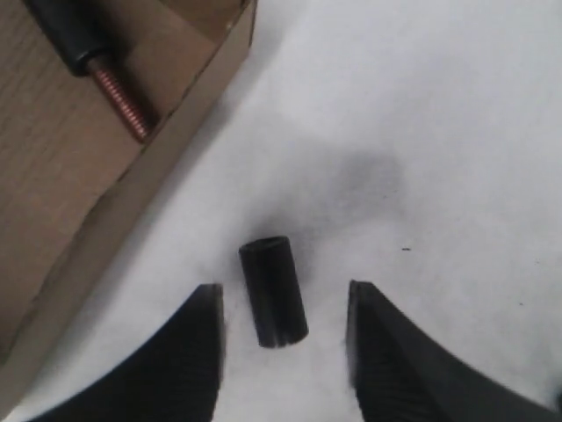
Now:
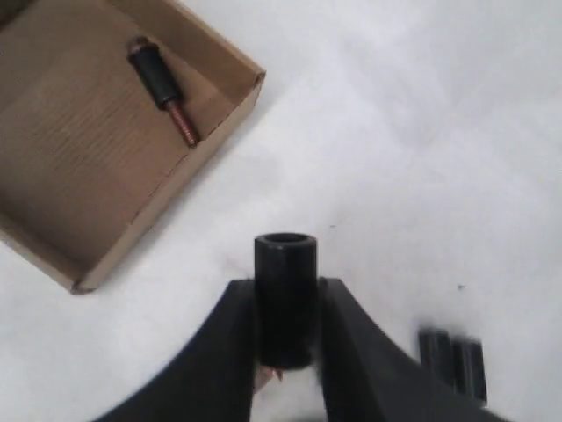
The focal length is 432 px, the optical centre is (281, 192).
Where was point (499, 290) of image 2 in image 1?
out of view
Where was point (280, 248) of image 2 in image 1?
moved
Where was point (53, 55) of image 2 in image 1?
out of view
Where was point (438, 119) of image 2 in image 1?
out of view
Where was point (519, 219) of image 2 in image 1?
out of view
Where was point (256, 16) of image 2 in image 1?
out of view
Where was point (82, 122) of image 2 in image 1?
out of view
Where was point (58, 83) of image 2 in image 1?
out of view
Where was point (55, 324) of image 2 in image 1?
out of view
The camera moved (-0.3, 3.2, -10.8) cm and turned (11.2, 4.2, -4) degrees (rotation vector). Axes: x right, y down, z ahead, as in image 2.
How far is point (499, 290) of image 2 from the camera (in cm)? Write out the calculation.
Match in image 1: out of view, so can't triangulate
Depth ≈ 28.1 cm
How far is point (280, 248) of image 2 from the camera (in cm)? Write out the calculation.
Match in image 1: it moved, so can't triangulate
Depth ≈ 10.5 cm
